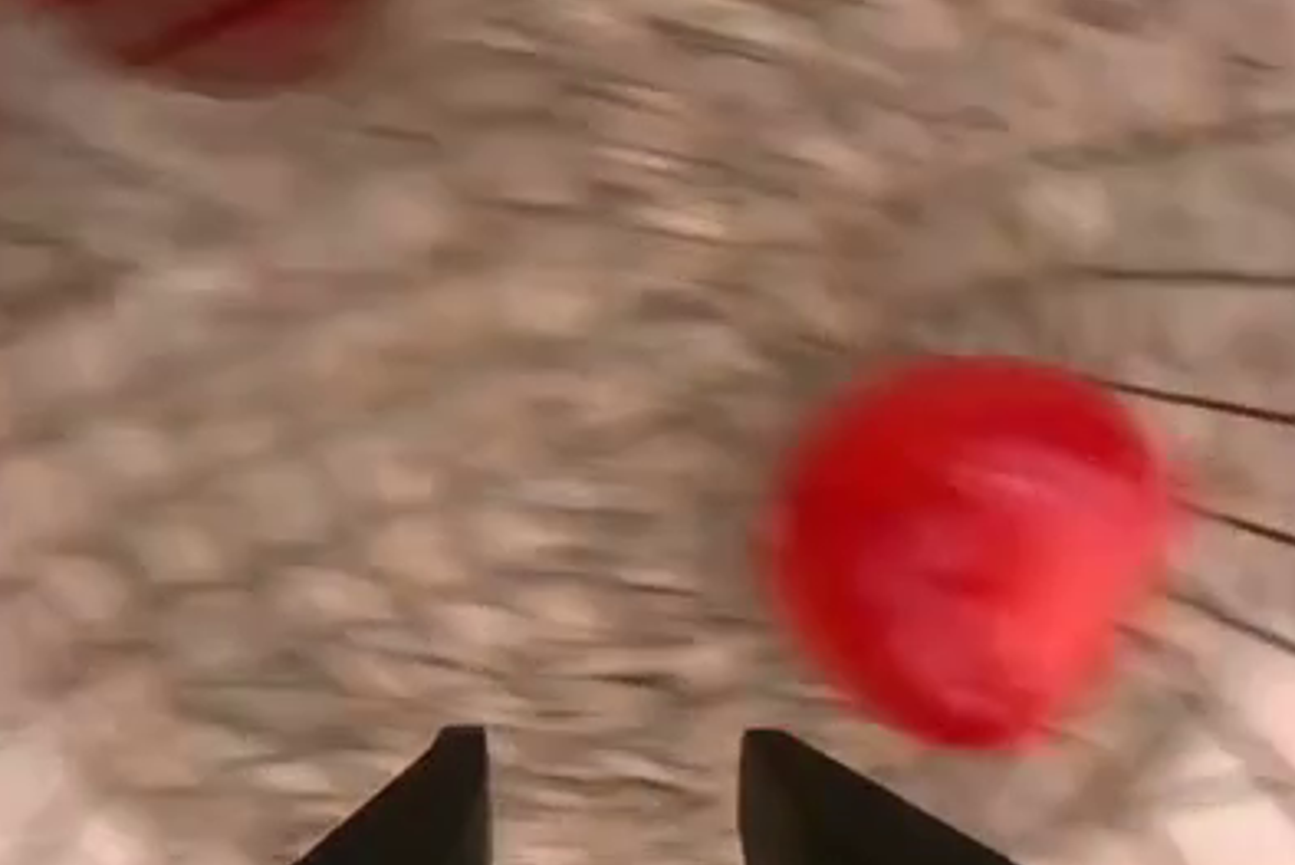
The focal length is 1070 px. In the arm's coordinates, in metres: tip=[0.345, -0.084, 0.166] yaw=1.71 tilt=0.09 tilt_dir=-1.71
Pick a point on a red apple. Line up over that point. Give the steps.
Red apple: at (977, 511)
Where the gripper would land: (632, 443)
Offset right in the image ~ 0.065 m
Offset up in the image ~ 0.001 m
Image right, in the arm's axes = (cos(yaw), sin(yaw)) = (cos(1.71), sin(1.71)) = (-0.139, 0.990)
Image up, in the arm's axes = (-sin(yaw), cos(yaw)) = (-0.990, -0.139)
Move = offset right * image right + offset up * image up = 0.065 * (-0.139, 0.990) + 0.001 * (-0.990, -0.139) = (-0.010, 0.064) m
Target = tip + move = (0.345, -0.084) + (-0.010, 0.064) = (0.335, -0.020) m
Distance to move = sqrt((-0.010)**2 + 0.064**2) = 0.065 m
Lined up to begin with (within 0.02 m)? 0.065 >= 0.02, so no
